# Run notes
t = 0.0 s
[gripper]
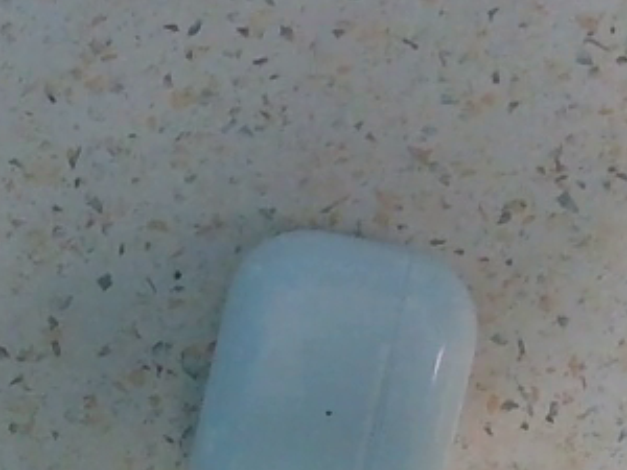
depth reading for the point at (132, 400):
0.157 m
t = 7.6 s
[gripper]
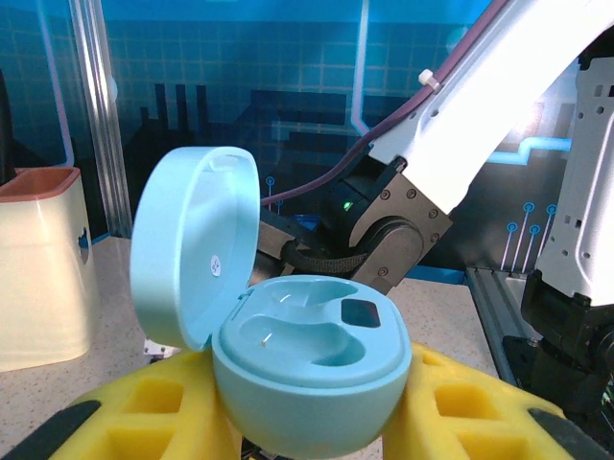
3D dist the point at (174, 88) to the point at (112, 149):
0.186 m
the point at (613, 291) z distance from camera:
0.309 m
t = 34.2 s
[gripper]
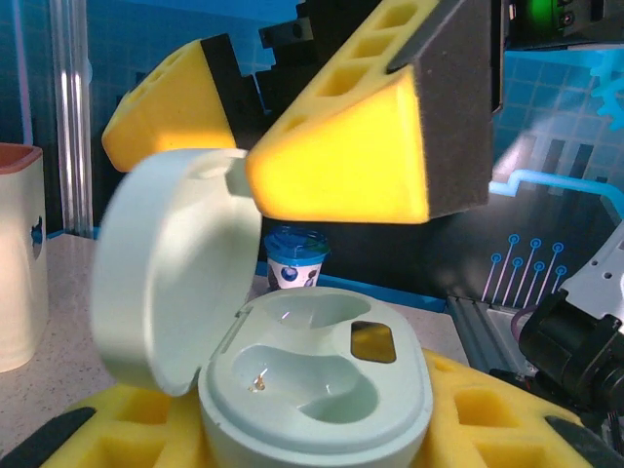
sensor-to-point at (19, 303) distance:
0.358 m
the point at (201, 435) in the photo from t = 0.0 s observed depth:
0.141 m
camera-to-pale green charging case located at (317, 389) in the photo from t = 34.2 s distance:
0.065 m
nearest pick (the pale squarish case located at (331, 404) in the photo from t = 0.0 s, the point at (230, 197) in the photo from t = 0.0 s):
The pale squarish case located at (331, 404) in the photo from t = 0.0 s
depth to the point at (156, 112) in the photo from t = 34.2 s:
0.154 m
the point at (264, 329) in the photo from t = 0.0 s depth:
0.138 m
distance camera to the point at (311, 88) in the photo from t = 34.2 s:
0.084 m
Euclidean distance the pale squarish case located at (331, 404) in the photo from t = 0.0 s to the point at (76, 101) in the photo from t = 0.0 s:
0.077 m
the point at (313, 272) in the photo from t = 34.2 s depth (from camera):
0.517 m
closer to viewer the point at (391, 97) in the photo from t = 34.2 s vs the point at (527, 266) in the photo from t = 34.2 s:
The point at (391, 97) in the photo from t = 34.2 s
